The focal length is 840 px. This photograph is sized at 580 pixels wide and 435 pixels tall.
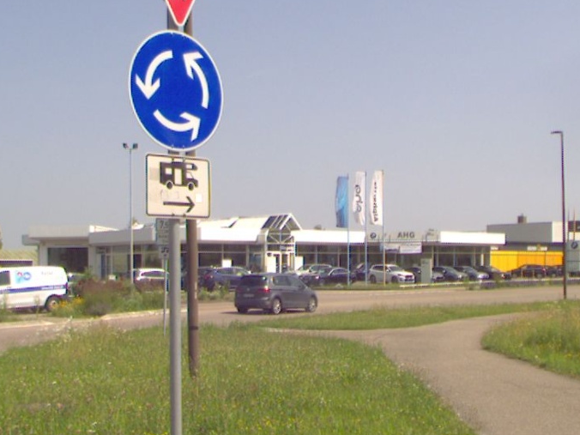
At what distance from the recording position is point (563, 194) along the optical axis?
42.1m

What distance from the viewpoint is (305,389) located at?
33.3 feet

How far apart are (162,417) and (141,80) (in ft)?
14.6

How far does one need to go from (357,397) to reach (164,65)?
6.59 metres

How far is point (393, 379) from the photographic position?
450 inches

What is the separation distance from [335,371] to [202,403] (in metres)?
3.65

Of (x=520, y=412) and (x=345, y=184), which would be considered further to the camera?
(x=345, y=184)

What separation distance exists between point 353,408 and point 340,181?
172 ft

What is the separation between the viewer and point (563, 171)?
139 ft

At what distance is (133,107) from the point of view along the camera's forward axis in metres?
4.26

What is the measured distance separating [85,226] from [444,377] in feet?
226

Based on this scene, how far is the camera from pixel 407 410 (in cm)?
892

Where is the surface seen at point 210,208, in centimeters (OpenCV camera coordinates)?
(-43, -4, 451)

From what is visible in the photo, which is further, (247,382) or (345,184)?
(345,184)

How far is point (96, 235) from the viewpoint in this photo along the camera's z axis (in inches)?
3027

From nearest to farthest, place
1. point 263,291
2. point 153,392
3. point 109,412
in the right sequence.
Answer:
point 109,412, point 153,392, point 263,291

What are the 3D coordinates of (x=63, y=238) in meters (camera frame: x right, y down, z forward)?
(-21.26, 1.83, 78.36)

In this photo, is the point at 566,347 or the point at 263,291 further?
the point at 263,291

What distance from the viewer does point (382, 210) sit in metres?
59.6

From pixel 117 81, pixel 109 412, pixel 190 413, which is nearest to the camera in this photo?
pixel 117 81

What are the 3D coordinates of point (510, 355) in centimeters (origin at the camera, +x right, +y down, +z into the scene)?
(421, 254, 1613)

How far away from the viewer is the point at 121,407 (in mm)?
8041

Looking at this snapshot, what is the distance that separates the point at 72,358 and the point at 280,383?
4.40 metres
